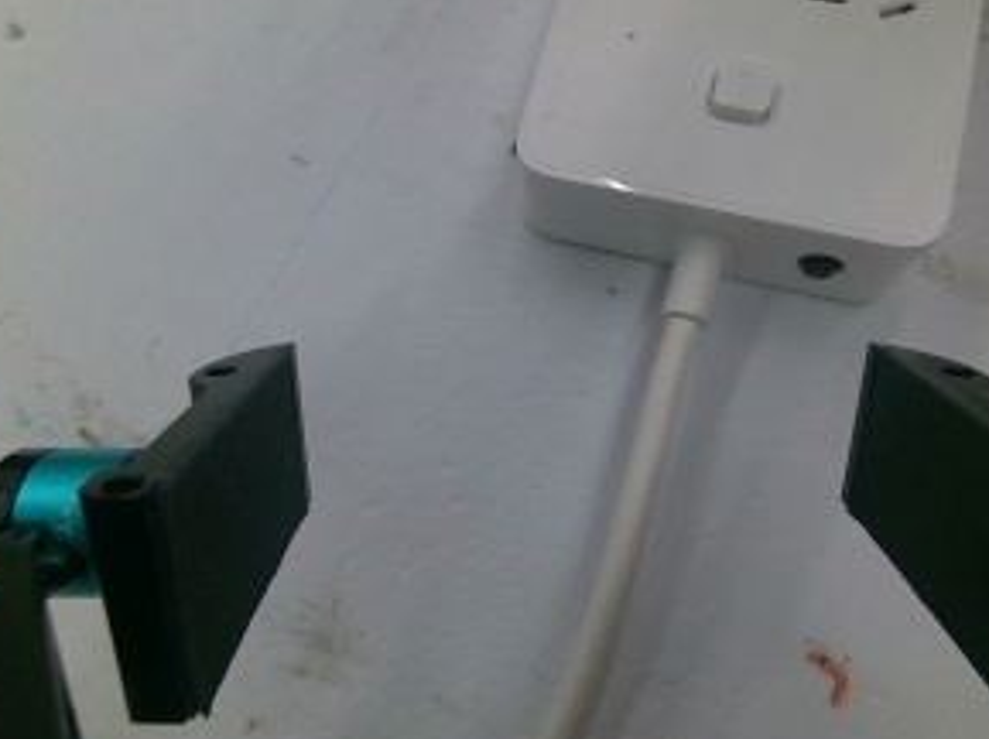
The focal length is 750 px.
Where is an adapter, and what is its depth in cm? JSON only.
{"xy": [747, 104], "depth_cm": 14.7}
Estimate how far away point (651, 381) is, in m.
0.154
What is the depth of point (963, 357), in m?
0.162
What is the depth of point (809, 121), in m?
0.148
